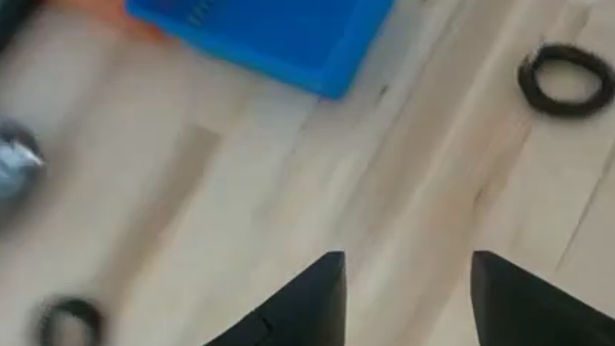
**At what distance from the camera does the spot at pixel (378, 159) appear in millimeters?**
291

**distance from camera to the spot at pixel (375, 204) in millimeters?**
283

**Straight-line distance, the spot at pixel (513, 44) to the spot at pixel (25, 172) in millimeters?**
343

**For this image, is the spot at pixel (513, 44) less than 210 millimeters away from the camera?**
No.

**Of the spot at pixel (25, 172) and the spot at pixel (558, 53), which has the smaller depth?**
spot at pixel (558, 53)

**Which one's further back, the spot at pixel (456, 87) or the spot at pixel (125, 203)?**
spot at pixel (125, 203)

